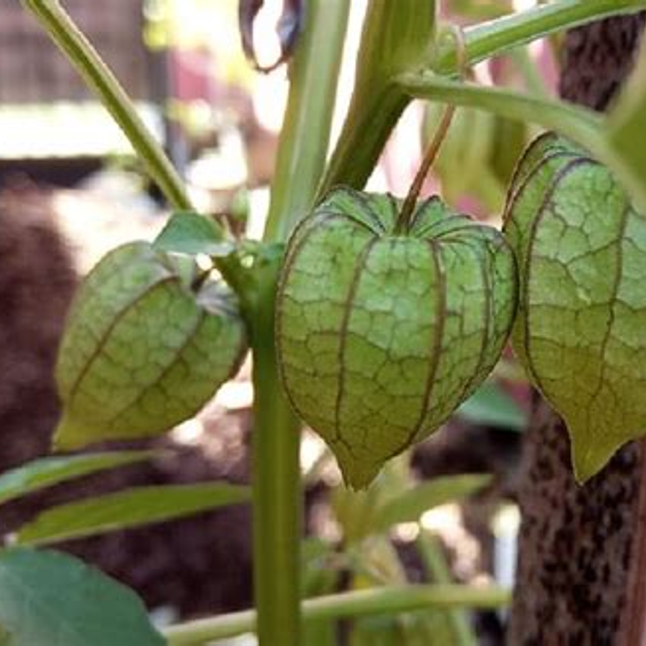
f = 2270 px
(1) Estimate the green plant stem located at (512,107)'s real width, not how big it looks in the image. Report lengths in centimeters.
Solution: Roughly 0.3 cm.
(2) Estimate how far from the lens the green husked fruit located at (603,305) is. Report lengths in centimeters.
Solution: Approximately 26.5 cm.
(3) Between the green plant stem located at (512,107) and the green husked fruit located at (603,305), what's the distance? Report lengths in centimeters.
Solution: Just about 2.6 cm.
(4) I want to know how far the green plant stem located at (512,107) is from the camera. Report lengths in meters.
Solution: It's roughly 0.259 m from the lens.
